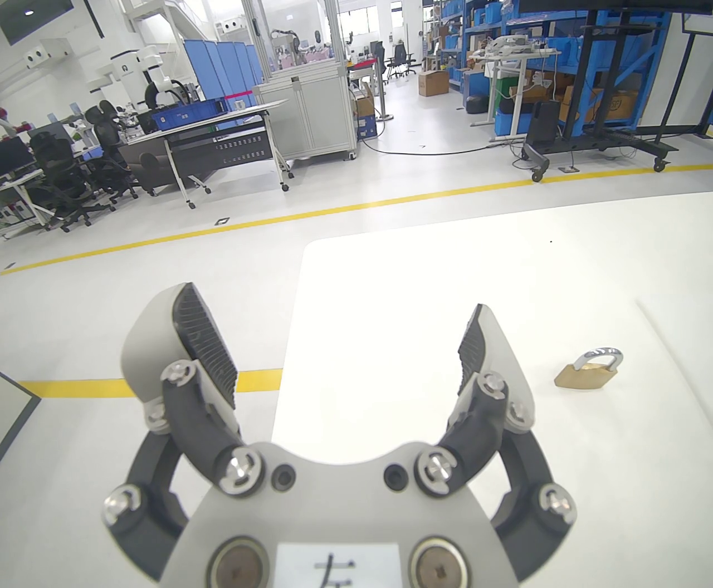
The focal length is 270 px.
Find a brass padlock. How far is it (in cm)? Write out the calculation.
Location: (582, 374)
Edge pixels: (567, 387), (620, 351)
Size in the image = sqrt((620 - 567)**2 + (387 - 351)**2) = 64 px
True size ~ 6.1 cm
Depth = focal length * true size / size in the image = 270 * 6.1 / 64 = 25.7 cm
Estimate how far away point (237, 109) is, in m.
2.532
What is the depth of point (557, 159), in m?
2.229
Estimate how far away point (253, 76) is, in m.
5.495
